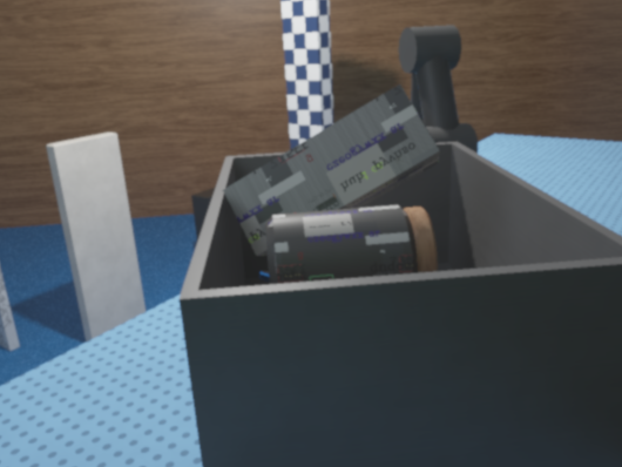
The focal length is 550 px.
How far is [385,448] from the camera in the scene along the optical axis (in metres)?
0.378

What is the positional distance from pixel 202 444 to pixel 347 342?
11.8 cm

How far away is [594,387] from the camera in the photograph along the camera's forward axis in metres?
0.375

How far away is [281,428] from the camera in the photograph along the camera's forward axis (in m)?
0.366

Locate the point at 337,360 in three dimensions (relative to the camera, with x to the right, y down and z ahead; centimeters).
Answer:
(1.7, 8.0, 35.2)

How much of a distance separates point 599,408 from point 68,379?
47.2 cm

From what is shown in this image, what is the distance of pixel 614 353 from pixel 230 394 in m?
0.252

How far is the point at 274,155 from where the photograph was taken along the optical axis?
0.698 meters

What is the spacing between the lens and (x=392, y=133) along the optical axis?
1.693 feet

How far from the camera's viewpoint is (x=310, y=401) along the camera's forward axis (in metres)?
0.361

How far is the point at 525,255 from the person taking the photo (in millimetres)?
521

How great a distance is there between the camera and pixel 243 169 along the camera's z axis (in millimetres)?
701

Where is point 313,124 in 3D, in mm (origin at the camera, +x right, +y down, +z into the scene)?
(12, -432, 2183)

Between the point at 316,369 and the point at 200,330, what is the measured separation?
0.252 ft

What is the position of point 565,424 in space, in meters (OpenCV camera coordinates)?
(0.174, 0.130, 0.383)

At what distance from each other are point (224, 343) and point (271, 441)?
3.14 inches

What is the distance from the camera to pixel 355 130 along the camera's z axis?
523 mm
